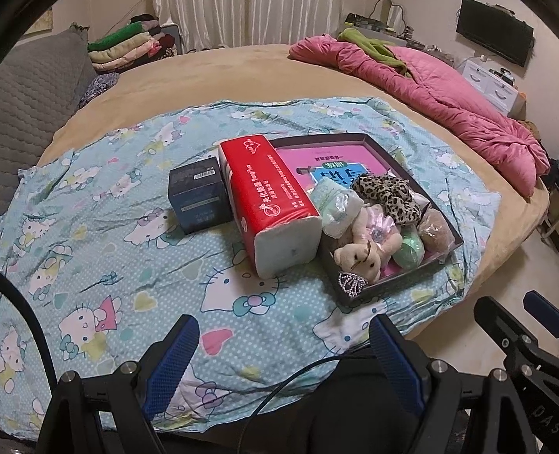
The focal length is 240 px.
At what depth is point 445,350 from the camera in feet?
2.084

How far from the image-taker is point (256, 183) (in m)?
0.262

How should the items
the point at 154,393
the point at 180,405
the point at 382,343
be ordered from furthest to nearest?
the point at 180,405, the point at 382,343, the point at 154,393

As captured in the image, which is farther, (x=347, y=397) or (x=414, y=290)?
(x=414, y=290)

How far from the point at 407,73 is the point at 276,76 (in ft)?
2.011

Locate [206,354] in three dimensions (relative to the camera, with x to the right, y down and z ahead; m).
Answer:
(-0.078, 0.130, 0.214)

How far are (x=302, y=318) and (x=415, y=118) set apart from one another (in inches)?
30.18

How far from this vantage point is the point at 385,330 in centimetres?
9.3

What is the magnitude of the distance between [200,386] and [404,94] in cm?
102.6

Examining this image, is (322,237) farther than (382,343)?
Yes

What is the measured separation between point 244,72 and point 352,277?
95.5cm

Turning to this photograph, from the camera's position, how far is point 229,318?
24.5 centimetres

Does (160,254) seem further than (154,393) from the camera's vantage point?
Yes

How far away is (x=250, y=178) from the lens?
0.881ft

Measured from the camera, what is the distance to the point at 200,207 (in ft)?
1.018

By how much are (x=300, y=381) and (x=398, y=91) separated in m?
0.981

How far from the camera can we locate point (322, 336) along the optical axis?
24.1 centimetres

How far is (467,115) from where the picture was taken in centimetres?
58.3

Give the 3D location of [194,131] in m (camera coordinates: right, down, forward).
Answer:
(-0.200, -0.230, 0.512)

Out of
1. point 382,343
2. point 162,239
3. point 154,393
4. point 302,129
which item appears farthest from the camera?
point 302,129

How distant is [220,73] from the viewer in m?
0.851

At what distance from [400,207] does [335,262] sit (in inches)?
4.28

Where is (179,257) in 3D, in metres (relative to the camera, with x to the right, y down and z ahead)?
(-0.133, 0.037, 0.295)
